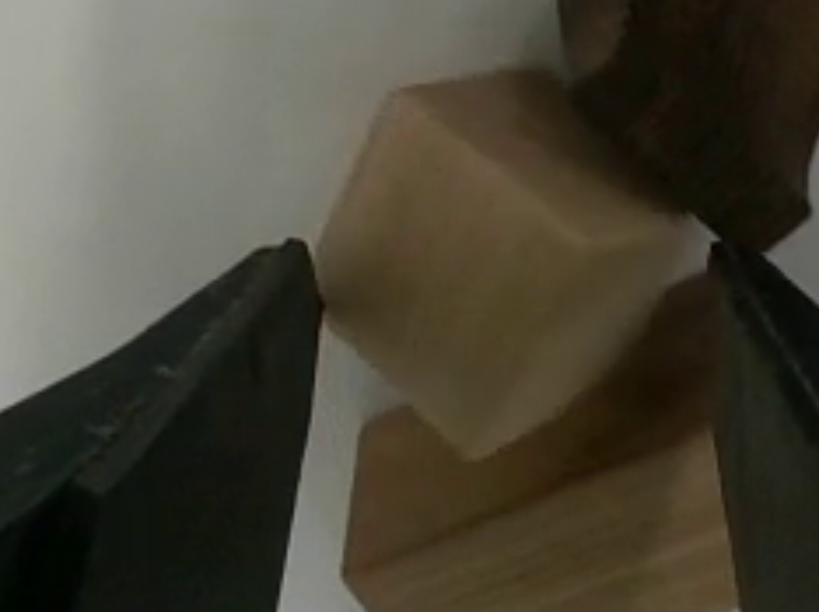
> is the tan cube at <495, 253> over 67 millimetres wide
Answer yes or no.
No.
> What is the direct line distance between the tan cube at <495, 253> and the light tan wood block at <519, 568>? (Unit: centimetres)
4.9 centimetres.
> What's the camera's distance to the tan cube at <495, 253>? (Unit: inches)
5.5 inches.
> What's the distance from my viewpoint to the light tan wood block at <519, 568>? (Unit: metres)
0.166 metres.
